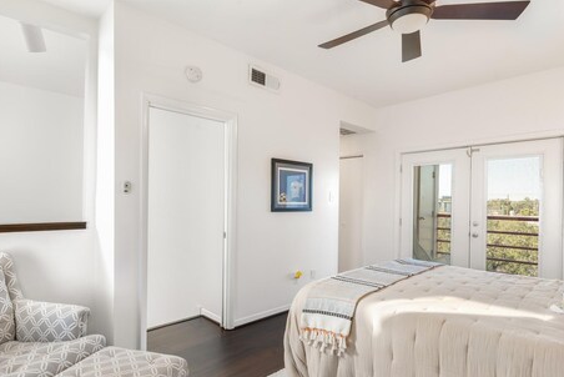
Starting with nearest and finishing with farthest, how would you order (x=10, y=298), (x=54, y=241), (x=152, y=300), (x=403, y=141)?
(x=10, y=298) < (x=54, y=241) < (x=152, y=300) < (x=403, y=141)

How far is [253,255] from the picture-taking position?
128 inches

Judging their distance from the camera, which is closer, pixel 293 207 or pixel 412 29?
pixel 412 29

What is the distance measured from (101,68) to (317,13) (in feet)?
5.76

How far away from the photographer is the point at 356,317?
1.65 metres

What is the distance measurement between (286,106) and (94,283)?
2.59 metres

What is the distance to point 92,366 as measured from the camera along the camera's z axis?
1.44m

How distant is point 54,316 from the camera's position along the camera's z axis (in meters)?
1.73

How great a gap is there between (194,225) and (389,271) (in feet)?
6.93

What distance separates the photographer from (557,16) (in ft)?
8.68

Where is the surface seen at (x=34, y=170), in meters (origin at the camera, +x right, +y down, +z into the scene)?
(-2.05, -0.14, 2.54)

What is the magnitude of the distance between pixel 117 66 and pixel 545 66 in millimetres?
4171

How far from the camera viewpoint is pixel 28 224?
2188 mm

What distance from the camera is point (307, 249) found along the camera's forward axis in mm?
3875

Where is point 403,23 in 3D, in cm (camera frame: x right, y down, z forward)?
(75, -102, 209)

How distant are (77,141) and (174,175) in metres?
1.02

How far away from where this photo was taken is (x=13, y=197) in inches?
95.7

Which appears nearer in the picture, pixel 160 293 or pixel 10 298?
pixel 10 298

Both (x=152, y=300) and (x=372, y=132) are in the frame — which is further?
(x=372, y=132)

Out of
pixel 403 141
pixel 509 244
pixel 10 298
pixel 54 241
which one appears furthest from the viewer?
pixel 403 141

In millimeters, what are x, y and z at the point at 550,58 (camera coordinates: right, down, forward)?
(2630, -1269, 3369)

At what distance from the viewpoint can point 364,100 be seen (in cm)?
470

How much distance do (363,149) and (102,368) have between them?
4.53 m
